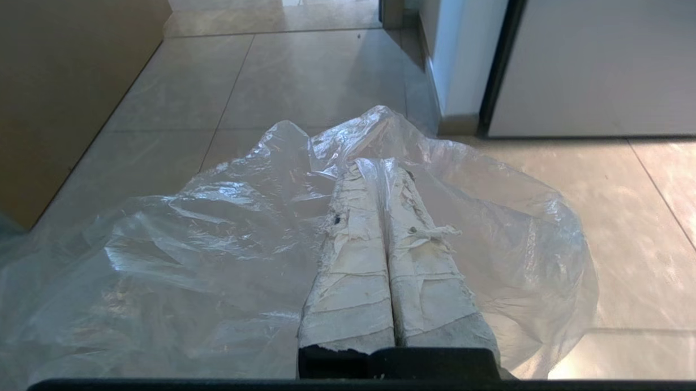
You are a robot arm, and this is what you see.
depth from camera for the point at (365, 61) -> approximately 1.38 metres
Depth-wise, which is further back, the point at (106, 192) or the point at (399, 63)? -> the point at (399, 63)
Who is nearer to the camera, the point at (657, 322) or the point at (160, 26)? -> the point at (657, 322)
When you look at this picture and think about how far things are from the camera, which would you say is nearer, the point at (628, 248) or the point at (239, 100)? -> the point at (628, 248)
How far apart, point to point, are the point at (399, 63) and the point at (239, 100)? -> approximately 0.60 metres
